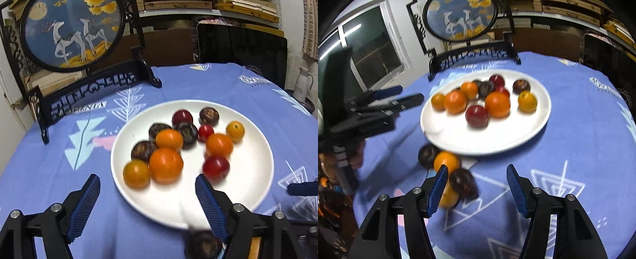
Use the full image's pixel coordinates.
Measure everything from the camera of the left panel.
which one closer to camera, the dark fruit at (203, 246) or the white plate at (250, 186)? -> Closer: the dark fruit
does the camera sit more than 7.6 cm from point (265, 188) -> Yes
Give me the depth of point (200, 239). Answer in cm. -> Its depth is about 13.1 cm.
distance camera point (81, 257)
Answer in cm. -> About 12.9 cm.
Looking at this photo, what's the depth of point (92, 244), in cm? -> Maybe 14.6 cm.
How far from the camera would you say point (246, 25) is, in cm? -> Close to 98.1 cm.
